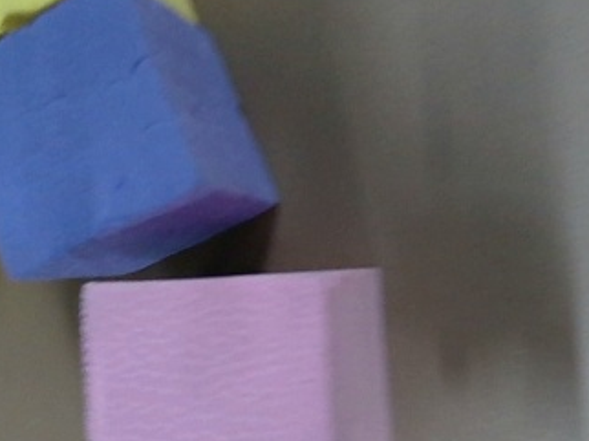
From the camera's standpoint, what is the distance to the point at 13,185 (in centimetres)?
18.0

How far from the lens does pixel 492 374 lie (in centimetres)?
20.1

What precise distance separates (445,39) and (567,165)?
0.168 feet

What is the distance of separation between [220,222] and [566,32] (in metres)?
0.113

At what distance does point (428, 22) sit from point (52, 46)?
10.6 cm

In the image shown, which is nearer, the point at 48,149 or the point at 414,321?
the point at 48,149

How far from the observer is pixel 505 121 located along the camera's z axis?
202 mm

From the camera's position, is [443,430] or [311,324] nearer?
[311,324]

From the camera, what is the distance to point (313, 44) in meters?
0.218

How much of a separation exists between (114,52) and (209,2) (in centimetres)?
6.5

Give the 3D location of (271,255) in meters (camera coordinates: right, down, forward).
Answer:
(-0.007, 0.011, 0.220)

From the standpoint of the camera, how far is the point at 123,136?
0.171 m

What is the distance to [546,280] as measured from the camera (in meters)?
0.198

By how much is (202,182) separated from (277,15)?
0.257 ft

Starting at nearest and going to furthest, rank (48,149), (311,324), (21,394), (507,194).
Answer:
(311,324)
(48,149)
(507,194)
(21,394)

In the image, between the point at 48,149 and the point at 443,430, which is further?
the point at 443,430

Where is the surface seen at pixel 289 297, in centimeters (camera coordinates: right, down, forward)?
(-0.1, 1.7, 15.7)

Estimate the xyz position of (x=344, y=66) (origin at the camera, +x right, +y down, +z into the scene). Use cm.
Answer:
(1.5, -4.7, 21.6)

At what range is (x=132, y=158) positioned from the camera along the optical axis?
170 millimetres

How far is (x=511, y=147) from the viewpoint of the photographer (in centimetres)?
20.1

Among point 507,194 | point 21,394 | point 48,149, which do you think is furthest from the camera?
point 21,394

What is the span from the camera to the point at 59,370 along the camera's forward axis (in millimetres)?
241

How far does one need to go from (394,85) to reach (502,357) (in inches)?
3.37
